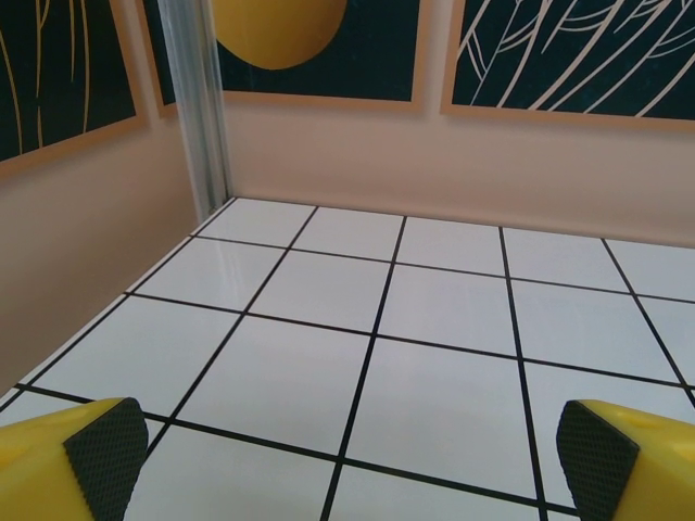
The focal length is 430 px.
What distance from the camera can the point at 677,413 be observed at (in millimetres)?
250

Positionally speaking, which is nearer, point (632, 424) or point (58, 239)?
point (632, 424)

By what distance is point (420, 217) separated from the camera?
0.504 meters

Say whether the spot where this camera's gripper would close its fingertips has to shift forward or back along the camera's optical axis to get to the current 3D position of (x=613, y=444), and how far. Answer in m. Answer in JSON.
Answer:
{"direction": "back", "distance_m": 0.018}

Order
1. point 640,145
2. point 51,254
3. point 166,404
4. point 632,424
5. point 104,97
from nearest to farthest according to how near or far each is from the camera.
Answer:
point 632,424
point 166,404
point 51,254
point 104,97
point 640,145

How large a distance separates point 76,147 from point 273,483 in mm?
304

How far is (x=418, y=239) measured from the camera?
0.427 m

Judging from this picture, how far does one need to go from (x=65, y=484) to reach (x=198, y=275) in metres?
0.313

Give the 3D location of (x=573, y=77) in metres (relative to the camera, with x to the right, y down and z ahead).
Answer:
(0.216, -0.175, 0.402)

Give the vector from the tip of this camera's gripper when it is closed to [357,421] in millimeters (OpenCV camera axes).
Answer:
(6, 56, 150)

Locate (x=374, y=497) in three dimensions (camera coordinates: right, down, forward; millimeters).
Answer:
(14, 113, 206)

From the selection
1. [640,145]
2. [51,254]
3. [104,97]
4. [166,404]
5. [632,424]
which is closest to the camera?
[632,424]

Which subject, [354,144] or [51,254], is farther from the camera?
[354,144]

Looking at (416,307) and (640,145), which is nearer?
(416,307)

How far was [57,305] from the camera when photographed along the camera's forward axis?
33.5cm

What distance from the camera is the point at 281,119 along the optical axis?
1.602 ft

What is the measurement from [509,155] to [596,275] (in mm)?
151

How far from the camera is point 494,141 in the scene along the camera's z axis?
446mm

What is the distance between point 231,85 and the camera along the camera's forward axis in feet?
1.585

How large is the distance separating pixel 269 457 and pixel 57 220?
0.814 feet

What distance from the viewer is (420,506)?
20.3 centimetres

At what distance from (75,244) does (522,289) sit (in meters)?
0.368

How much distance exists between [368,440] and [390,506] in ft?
0.121

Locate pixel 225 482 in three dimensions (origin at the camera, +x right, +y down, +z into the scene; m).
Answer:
(-0.060, 0.109, 0.212)

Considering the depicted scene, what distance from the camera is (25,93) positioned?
0.300m

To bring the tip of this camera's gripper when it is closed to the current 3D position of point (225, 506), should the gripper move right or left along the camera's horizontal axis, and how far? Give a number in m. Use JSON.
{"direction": "left", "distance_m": 0.058}

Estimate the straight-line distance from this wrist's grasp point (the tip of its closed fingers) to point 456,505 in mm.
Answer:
146
